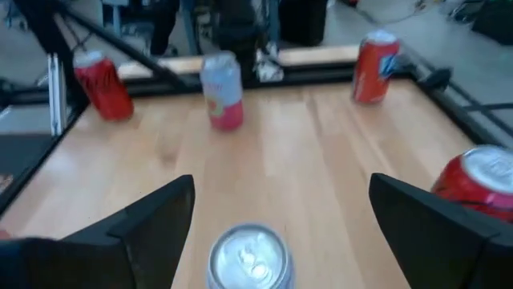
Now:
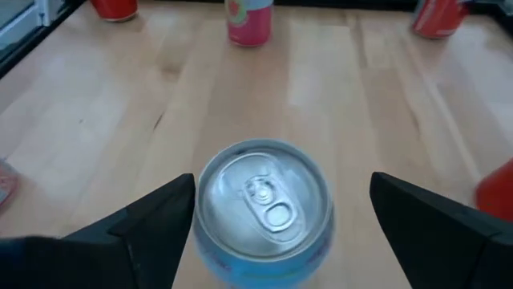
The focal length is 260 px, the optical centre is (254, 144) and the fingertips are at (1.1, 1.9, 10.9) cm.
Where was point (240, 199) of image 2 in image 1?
[235, 263]
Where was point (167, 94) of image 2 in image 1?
[167, 177]
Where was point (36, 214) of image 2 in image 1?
out of view
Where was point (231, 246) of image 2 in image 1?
out of view
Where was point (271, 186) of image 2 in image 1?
[252, 253]
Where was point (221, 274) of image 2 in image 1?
out of view
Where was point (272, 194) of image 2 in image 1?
[254, 258]
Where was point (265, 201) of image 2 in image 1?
[250, 263]
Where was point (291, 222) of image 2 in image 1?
[266, 274]
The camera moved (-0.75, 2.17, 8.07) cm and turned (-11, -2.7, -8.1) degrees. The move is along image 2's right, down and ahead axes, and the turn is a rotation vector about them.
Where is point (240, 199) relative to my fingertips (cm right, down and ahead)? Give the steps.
In image 1: (235, 263)
Lens distortion: small
With the camera's turn undone = (235, 263) rotated by (11, 2.7, 8.1) degrees = (236, 204)
Disparity in y = 204 - 199 = 5 px, too small to triangulate
Depth ~ 10.1 cm
Right of the camera = (x - centre x) * depth / focal length = (240 - 254) * 10.1 / 260 = -0.5 cm
Down from the camera = (y - centre y) * depth / focal length = (199 - 144) * 10.1 / 260 = 2.1 cm
From the fingertips = (right, down, depth) - fingertips = (-0.5, 2.1, 10.1) - (1.1, 1.9, 10.9) = (-1.6, 0.2, -0.8) cm
Between the fingers? yes
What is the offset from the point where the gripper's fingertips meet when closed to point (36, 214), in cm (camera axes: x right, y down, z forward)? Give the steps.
In image 1: out of view, so can't triangulate
Depth ~ 22.2 cm
Right of the camera ~ -18.9 cm
Down from the camera ~ 6.1 cm
From the fingertips = (right, down, depth) - fingertips = (-18.9, 6.1, 22.2) - (1.1, 1.9, 10.9) = (-20.0, 4.2, 11.3) cm
Between the fingers? no
